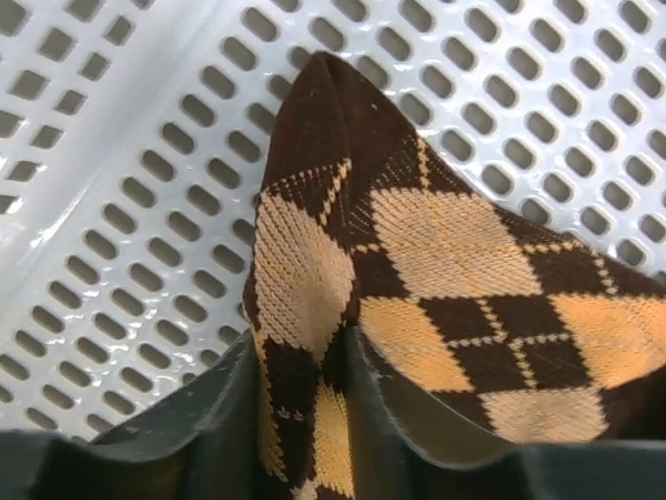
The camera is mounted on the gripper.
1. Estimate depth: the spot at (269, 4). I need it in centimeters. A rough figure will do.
13 centimeters.
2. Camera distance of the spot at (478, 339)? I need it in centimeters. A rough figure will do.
I'd estimate 15 centimeters.
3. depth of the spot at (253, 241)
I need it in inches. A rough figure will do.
I'd say 5 inches.
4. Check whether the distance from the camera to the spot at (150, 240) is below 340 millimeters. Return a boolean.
true
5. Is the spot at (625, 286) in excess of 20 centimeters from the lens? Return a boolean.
false
